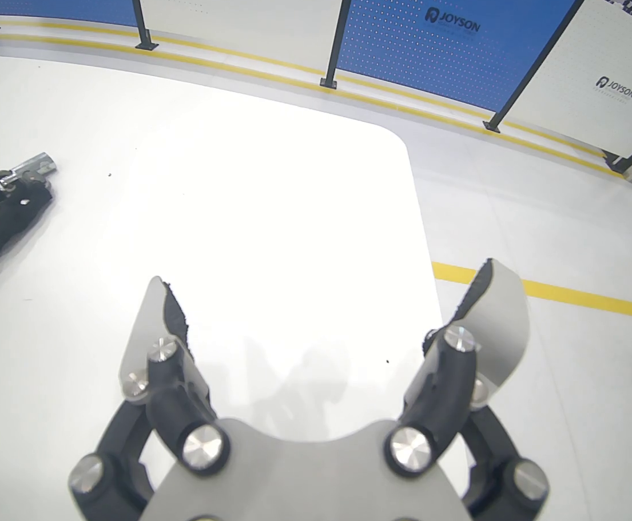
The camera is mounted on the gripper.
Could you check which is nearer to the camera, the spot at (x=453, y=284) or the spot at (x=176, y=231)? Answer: the spot at (x=176, y=231)
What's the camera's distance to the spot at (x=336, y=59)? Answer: approximately 2.13 metres
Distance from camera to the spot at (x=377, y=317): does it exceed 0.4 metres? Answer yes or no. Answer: no
